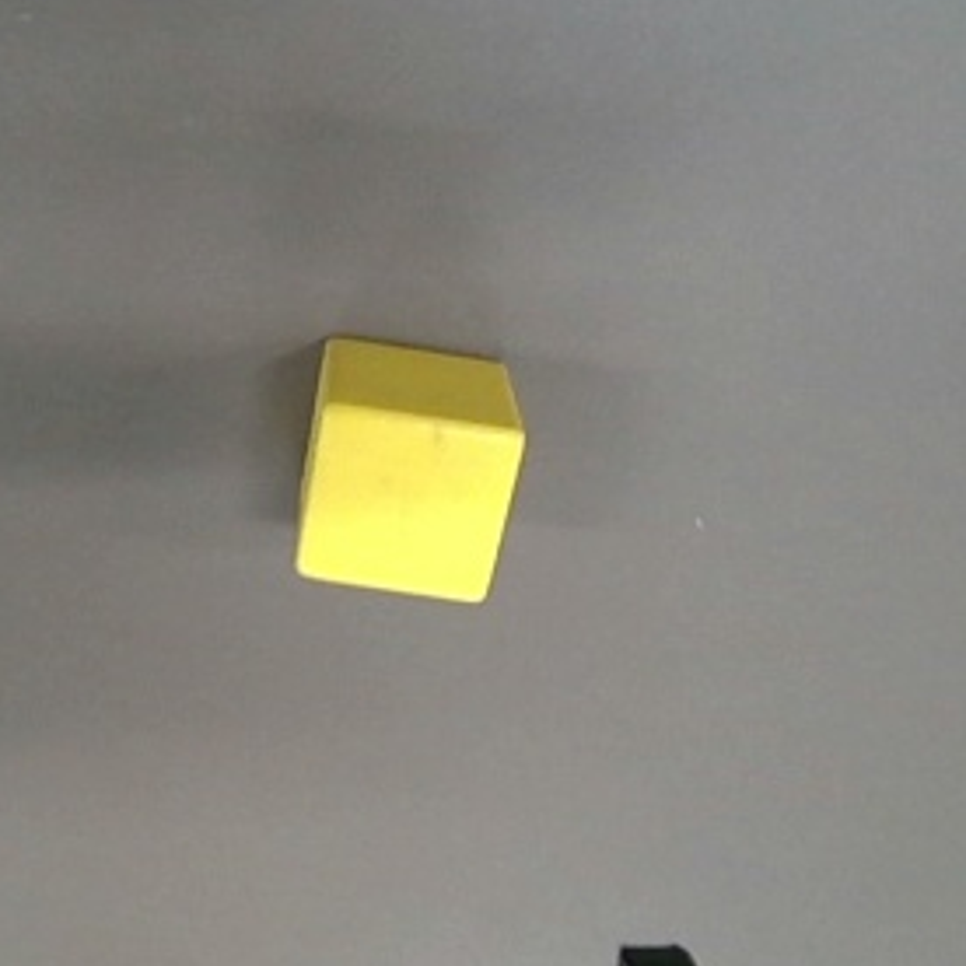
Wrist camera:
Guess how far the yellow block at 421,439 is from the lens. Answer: around 0.330 metres
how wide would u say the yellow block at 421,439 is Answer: around 0.050 metres
